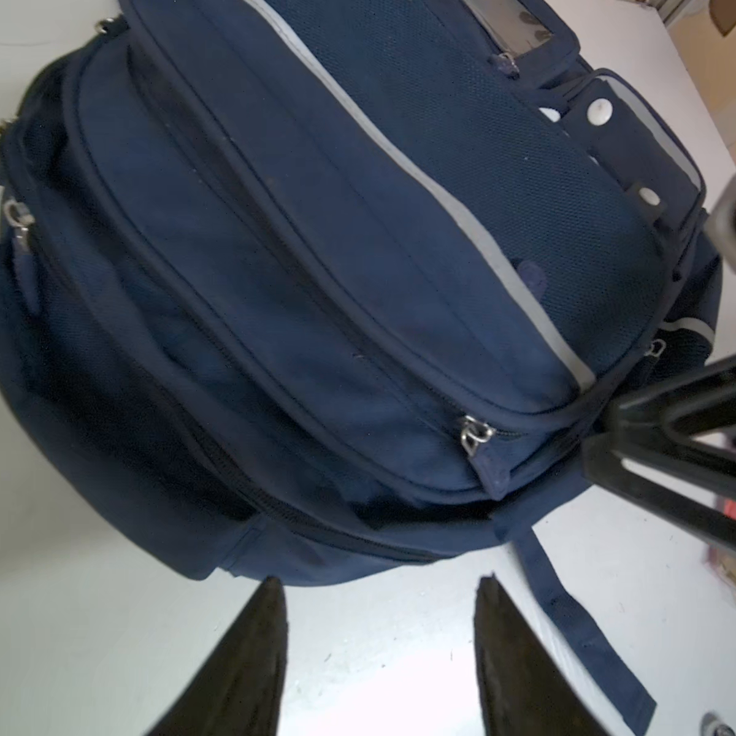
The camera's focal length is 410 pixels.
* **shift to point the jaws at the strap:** Right: 6.0 in and down: 7.8 in
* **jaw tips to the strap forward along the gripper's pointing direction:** 3.2 in
